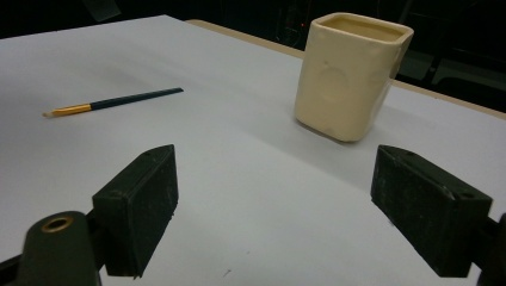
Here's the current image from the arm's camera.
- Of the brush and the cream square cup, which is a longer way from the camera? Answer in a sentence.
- The brush sits farther back.
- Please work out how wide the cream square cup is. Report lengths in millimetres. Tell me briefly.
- Around 87 mm across.
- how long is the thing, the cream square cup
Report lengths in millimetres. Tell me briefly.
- 130 mm, roughly.
